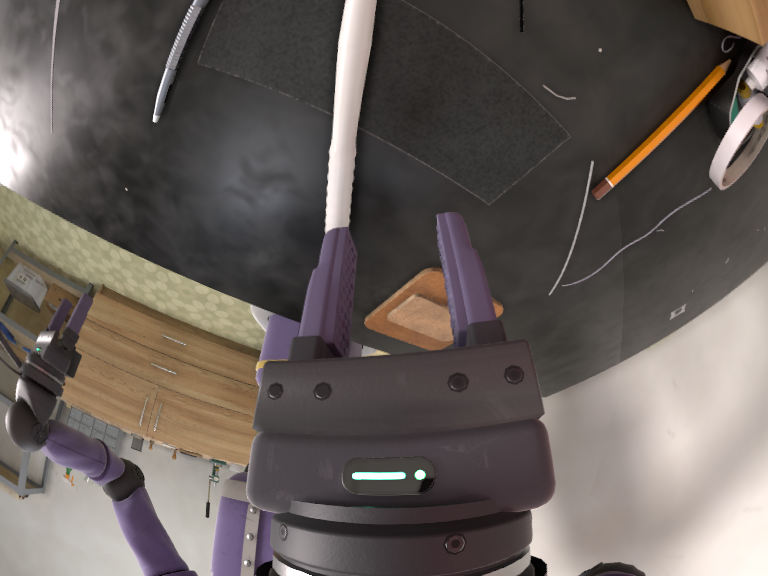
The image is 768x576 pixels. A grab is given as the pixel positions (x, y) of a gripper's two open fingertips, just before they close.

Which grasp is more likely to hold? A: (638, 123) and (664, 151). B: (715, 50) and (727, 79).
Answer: A

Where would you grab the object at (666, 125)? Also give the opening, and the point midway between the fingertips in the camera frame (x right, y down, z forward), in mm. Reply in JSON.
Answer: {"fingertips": [[662, 105], [675, 134]], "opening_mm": 28, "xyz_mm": [185, -108, 113]}

